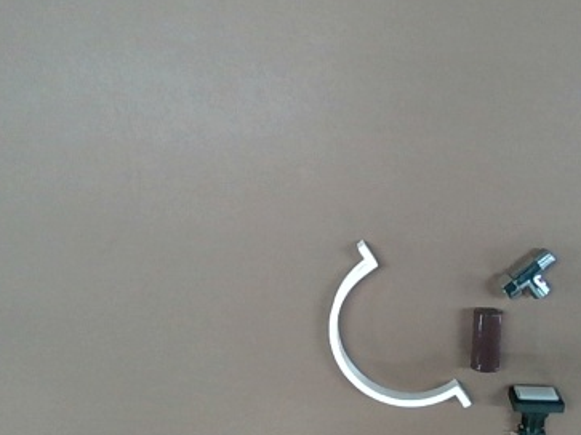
estimated depth of the surface at 357,103 (millimeters) = 610
depth to the surface at 434,237 (millimeters) = 609
sensor-to-surface at 330,349 distance (millimeters) = 636
